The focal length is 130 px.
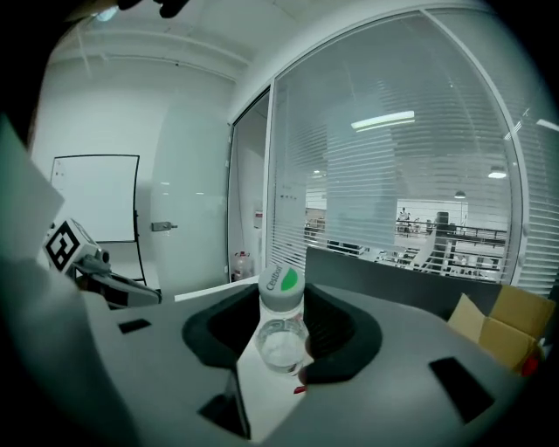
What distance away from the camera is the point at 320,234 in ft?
2.186

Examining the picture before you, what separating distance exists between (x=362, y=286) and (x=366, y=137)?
0.619m

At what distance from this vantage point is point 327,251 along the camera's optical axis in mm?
548

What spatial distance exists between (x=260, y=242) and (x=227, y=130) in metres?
1.703

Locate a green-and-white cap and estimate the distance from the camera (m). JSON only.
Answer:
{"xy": [282, 280], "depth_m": 0.095}

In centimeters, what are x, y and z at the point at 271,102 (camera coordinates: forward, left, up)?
(88.3, 7.8, 96.7)

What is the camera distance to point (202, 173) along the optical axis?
136.8cm

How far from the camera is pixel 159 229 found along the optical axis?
3.138 ft

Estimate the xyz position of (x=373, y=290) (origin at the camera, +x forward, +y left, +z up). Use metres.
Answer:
(0.394, -0.344, -0.266)

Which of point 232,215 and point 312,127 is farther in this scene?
point 232,215

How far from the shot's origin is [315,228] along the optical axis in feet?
2.245

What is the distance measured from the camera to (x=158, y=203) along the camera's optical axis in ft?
3.366

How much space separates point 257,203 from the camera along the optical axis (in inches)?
86.22

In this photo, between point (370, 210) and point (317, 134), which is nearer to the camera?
point (370, 210)

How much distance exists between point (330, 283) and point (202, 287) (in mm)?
1571

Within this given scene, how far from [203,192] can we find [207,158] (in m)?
0.422

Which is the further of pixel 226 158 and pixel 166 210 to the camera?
pixel 226 158

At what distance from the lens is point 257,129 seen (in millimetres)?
2123
